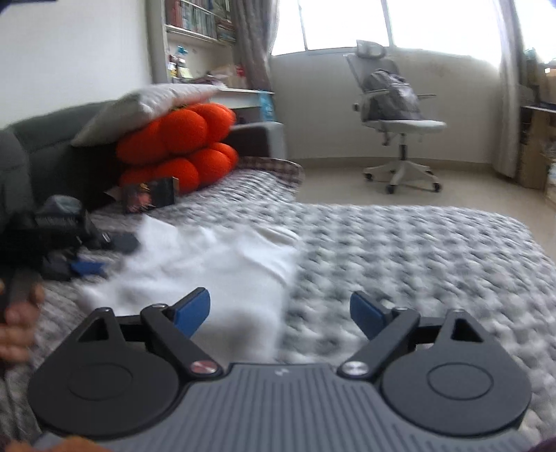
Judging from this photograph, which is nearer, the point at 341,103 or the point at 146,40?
the point at 146,40

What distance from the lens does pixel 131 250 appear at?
0.707ft

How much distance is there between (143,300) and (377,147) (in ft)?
7.46

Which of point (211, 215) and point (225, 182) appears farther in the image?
point (225, 182)

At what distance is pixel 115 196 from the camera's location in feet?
2.25

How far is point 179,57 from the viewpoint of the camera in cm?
122.9

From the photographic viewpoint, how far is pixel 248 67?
1.88 metres

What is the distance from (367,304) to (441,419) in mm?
75

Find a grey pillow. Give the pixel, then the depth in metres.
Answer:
(146,107), 0.515 metres

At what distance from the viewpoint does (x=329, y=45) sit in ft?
5.90

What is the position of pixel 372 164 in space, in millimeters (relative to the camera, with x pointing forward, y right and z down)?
(2113, 812, -577)

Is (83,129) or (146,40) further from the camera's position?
(146,40)

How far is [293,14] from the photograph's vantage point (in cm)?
172.1

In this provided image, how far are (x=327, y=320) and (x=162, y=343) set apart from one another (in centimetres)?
16.3

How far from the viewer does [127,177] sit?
64.2cm

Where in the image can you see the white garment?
(215, 274)

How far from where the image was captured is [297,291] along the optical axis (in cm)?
24.4

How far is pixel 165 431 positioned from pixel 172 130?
66.8 centimetres

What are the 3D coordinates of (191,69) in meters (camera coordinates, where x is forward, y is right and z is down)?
(1.580, -0.654, -1.206)
